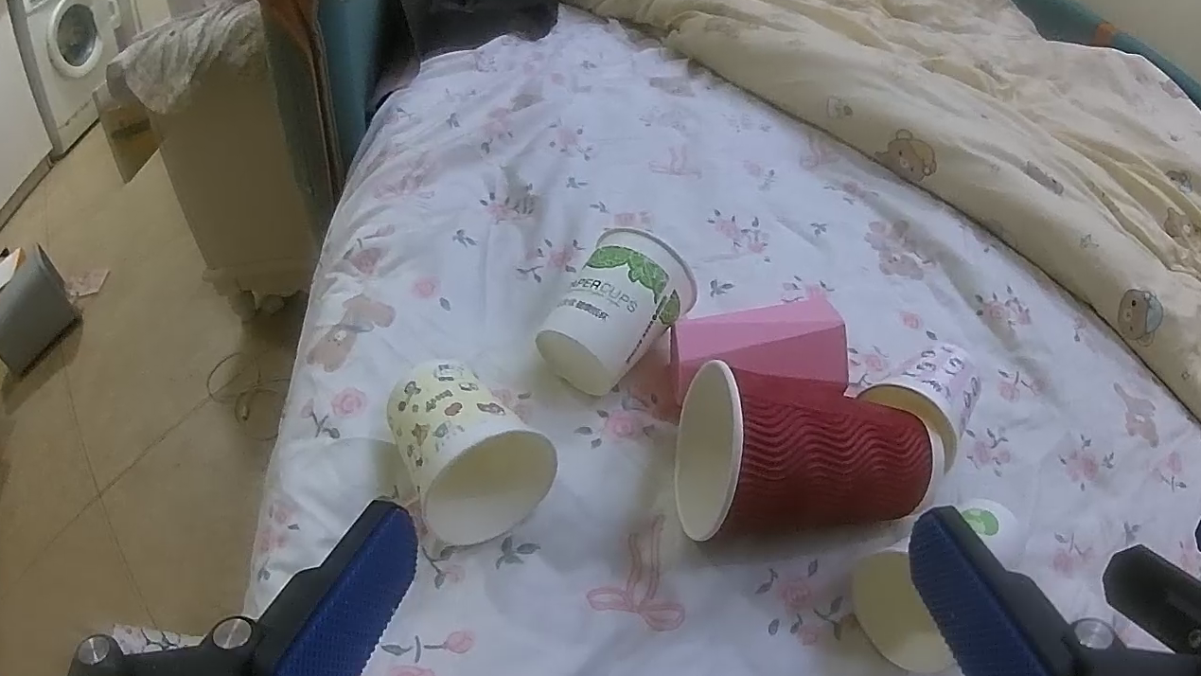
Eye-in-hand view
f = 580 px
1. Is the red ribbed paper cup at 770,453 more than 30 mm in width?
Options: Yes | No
Yes
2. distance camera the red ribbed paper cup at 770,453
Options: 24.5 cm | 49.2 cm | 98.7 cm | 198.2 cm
24.5 cm
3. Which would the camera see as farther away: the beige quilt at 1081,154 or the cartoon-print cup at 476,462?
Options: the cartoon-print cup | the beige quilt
the beige quilt
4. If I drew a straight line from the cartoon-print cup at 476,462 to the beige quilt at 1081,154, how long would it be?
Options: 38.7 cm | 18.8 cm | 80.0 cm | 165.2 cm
80.0 cm
